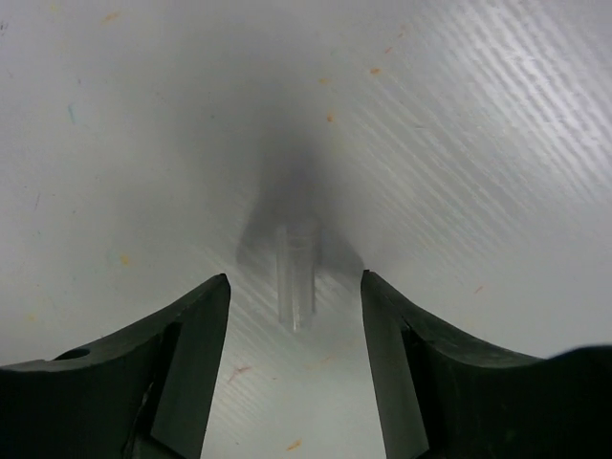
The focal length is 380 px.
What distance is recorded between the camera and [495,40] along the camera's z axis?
0.381 ft

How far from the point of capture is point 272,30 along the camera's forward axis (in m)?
0.125

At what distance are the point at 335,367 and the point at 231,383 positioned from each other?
5.4cm

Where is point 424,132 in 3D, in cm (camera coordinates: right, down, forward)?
(4.0, -3.4, 13.0)

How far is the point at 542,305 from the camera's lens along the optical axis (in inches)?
5.81

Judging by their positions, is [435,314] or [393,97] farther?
[435,314]

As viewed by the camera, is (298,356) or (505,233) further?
(298,356)

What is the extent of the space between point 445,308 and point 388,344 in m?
0.066

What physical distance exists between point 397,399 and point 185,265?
0.360 feet

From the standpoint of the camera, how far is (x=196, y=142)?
0.144 metres

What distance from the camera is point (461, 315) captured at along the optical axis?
6.08 inches

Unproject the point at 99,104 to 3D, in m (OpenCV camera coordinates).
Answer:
(-0.080, -0.049, 0.144)

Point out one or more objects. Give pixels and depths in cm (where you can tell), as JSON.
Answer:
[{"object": "worktop", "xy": [460, 143], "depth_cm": 12.9}, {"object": "short clear tube", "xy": [296, 272]}]

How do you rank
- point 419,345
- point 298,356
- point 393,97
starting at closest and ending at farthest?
point 419,345 → point 393,97 → point 298,356

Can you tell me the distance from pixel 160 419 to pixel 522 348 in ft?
0.471

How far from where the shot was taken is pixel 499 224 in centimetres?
13.8

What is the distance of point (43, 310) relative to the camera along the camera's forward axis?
0.190 metres

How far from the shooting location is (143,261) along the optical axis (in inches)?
6.64
